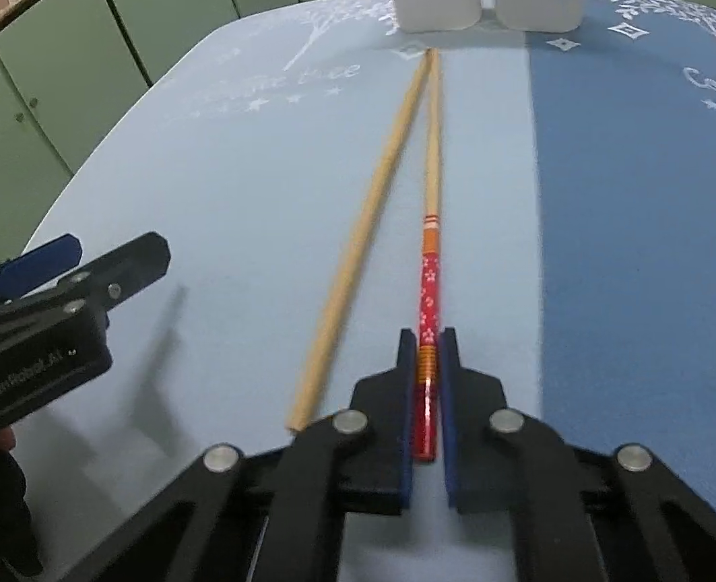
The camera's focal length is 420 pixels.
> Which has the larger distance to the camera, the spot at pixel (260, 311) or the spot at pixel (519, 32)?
The spot at pixel (519, 32), I'd say.
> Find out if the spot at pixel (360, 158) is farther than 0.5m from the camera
No
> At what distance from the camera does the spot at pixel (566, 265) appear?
I'd estimate 0.130m.
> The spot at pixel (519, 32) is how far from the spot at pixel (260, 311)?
0.248m
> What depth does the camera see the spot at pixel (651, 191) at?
I'd say 0.134m.
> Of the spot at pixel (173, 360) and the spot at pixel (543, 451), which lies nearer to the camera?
The spot at pixel (543, 451), it seems.
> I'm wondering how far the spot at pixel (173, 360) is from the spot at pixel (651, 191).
They're about 0.208m apart.
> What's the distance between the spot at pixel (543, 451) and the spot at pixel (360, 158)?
I get 0.159m.
